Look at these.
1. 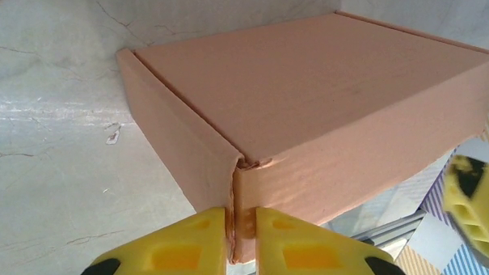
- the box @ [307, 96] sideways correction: right: 2 cm
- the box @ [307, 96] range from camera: 11 cm
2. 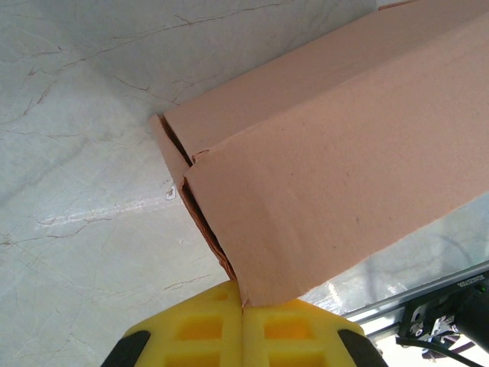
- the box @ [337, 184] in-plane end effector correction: right: 3 cm; up: 3 cm
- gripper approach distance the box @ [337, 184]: 1 cm
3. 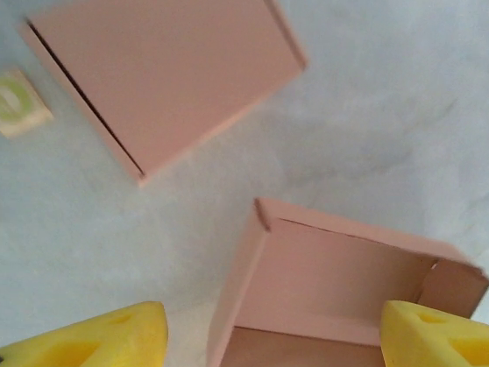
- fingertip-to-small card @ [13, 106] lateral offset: left: 15 cm
